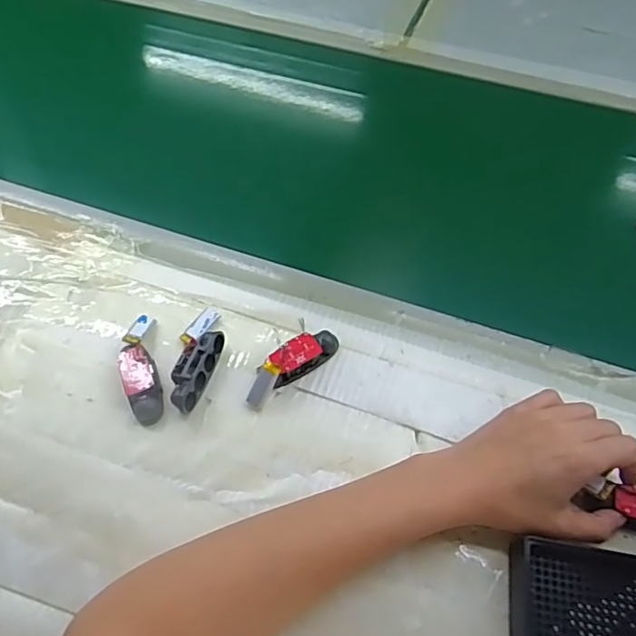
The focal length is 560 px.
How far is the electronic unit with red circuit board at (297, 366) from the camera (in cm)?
41.2
